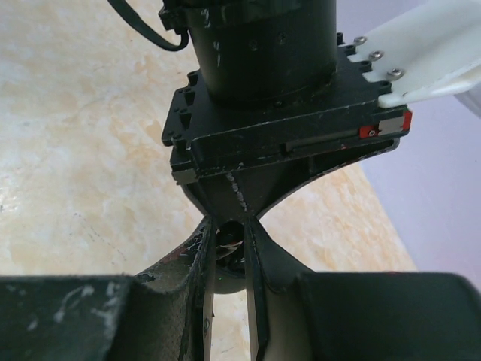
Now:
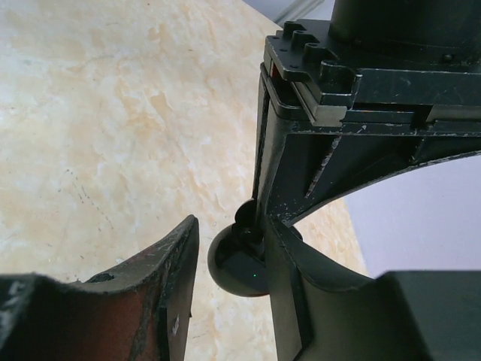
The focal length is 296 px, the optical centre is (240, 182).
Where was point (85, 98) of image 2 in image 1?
[82, 143]
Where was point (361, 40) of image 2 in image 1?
moved
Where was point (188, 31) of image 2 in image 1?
[174, 56]
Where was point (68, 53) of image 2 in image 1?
[61, 106]
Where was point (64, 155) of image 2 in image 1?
[70, 200]
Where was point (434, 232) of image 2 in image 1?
[474, 202]
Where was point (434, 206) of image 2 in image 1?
[468, 174]
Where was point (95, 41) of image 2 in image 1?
[85, 89]
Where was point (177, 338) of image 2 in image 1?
on the gripper
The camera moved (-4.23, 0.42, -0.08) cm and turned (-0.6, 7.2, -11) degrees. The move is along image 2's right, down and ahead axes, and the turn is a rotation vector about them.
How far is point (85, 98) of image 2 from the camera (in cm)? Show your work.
Same point in image 1: (82, 143)
Lens distortion: small
Corrected for the turn = (82, 143) rotated by (0.6, -7.2, 11) degrees = (42, 101)
Disparity in x = 42 - 85 = -43 px
Pixels from centre = 42 - 240 = -198 px
Depth = (focal length · move right - pixels from centre · move ahead) / disparity = (296 · (-4.23) - (-198) · (-0.08)) / (-43) = (-1252.08 - 15.84) / (-43) = -1267.92 / (-43) = 29.5 cm
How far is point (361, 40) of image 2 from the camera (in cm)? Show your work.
Same point in image 1: it moved, so can't triangulate
Estimated depth ≈ 9.9 cm
